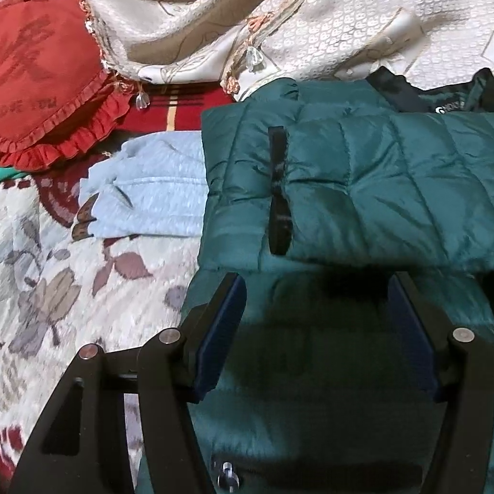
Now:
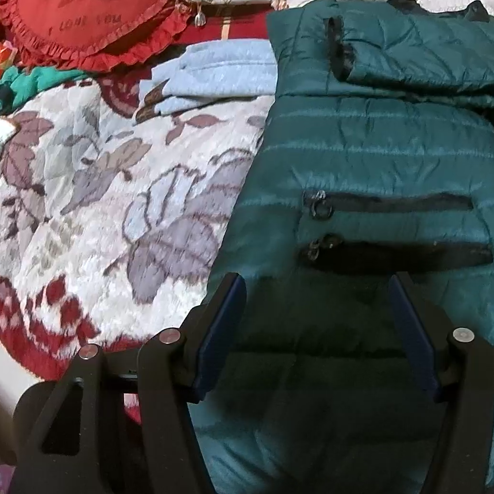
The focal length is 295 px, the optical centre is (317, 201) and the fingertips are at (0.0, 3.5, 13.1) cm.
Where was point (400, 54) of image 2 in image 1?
[368, 207]
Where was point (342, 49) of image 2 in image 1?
[279, 209]
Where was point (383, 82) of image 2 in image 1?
[336, 267]
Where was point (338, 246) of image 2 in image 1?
out of view
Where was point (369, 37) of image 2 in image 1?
[325, 172]
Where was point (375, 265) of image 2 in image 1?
out of view
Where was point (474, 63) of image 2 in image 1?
[480, 222]
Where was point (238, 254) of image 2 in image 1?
out of view
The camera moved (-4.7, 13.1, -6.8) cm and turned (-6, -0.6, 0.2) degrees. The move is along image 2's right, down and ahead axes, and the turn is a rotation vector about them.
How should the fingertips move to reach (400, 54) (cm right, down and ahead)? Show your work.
In image 1: (368, 207)
Lens distortion: too large to triangulate
Depth by eye ≈ 26.1 cm
Right of the camera ≈ 8.2 cm
Down from the camera ≈ -14.6 cm
From the fingertips = (right, down, depth) - fingertips = (8.2, -14.6, 26.1) - (0.0, 3.5, 13.1) = (8.2, -18.1, 13.0) cm
Would the fingertips close on that exact spot? no
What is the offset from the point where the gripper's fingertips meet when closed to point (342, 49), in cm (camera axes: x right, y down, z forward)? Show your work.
In image 1: (279, 209)
Lens distortion: too large to triangulate
Depth by eye ≈ 26.4 cm
Right of the camera ≈ 2.5 cm
Down from the camera ≈ -15.0 cm
From the fingertips = (right, down, depth) - fingertips = (2.5, -15.0, 26.4) - (0.0, 3.5, 13.1) = (2.5, -18.5, 13.3) cm
Would the fingertips close on that exact spot? no
